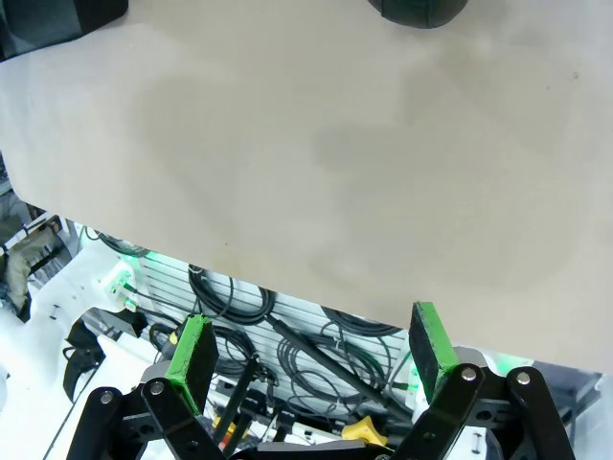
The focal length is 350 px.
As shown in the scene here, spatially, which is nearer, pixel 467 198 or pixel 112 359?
pixel 467 198

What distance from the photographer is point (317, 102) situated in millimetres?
267

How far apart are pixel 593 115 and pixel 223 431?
706 mm

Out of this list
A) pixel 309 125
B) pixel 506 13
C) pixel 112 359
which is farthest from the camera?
pixel 112 359

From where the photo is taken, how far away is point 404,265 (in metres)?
0.32

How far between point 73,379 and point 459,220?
112.33 inches

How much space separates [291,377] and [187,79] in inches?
26.00

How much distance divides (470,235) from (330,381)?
1.797ft

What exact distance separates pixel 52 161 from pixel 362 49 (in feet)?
1.65

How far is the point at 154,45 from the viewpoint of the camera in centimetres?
28.3

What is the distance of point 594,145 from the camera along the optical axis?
0.646 feet

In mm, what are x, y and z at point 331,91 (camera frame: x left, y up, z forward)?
(-19, 116, 258)

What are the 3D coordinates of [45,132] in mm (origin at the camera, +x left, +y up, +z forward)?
(412, 166, 416)

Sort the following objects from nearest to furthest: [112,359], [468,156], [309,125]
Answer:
[468,156] < [309,125] < [112,359]

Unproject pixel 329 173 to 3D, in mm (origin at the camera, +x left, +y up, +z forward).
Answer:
(-18, 56, 299)

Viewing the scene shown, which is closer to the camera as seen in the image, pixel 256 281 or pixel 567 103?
pixel 567 103

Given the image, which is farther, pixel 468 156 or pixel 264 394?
pixel 264 394

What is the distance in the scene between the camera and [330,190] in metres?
0.31

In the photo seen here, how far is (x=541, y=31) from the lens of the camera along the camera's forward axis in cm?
17.3

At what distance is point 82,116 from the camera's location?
1.206 ft

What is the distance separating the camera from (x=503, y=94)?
0.691 feet

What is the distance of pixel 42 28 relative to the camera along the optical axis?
0.23m

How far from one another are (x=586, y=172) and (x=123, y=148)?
479 millimetres
